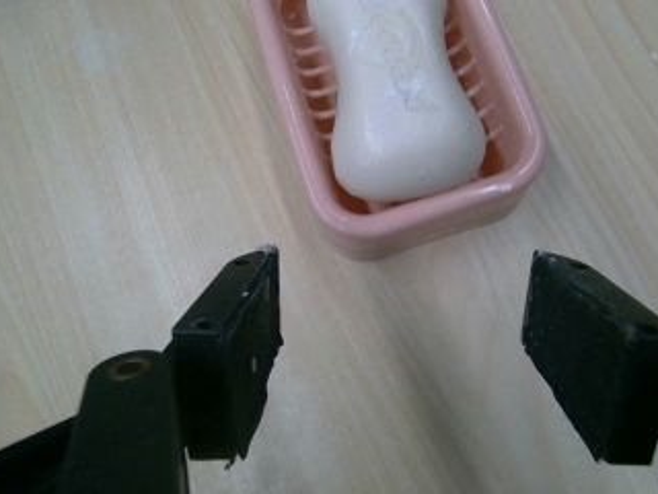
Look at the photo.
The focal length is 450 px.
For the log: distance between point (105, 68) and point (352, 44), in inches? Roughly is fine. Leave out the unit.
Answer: 5
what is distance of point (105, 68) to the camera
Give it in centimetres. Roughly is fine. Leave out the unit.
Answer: 21
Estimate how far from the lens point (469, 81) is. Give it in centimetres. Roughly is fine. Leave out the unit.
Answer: 17
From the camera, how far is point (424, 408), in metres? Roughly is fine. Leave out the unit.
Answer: 0.16
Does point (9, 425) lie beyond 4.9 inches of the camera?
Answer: Yes.
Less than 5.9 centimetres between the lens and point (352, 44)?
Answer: No.
